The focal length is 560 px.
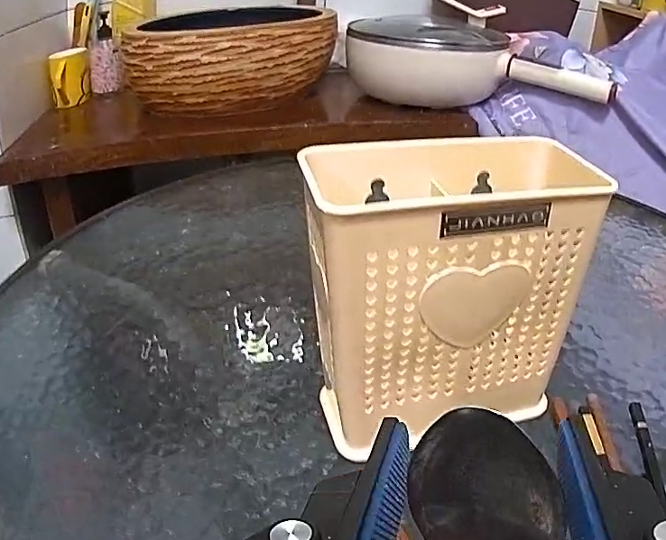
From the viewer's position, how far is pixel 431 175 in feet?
0.939

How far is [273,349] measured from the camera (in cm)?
38.5

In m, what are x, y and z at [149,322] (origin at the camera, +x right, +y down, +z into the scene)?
(-0.145, 0.038, 0.414)

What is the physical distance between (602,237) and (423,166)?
323 mm

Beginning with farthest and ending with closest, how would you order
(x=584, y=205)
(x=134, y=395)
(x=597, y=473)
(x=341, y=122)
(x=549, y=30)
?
(x=549, y=30) > (x=341, y=122) > (x=134, y=395) > (x=584, y=205) > (x=597, y=473)

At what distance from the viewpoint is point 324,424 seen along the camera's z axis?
0.324m

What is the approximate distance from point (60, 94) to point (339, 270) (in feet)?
3.261

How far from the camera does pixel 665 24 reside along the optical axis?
95.1 cm

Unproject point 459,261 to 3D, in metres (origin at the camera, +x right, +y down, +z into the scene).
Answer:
(0.055, -0.004, 0.237)

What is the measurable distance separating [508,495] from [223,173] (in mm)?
600

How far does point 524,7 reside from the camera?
3.120 ft

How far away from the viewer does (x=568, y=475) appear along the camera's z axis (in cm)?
9.6

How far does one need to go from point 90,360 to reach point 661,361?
422 mm

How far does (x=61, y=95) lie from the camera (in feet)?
3.190

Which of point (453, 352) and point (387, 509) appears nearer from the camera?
point (387, 509)

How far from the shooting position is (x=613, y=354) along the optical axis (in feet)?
1.193

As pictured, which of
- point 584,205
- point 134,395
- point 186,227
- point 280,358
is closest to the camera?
point 584,205

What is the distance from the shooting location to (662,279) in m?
0.446

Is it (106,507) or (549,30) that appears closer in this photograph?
(106,507)

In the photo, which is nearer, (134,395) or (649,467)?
(649,467)

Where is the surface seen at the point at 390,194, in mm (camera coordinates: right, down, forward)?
(29, -39, 286)

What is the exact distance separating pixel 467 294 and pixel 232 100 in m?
0.673

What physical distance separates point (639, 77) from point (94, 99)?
1060mm
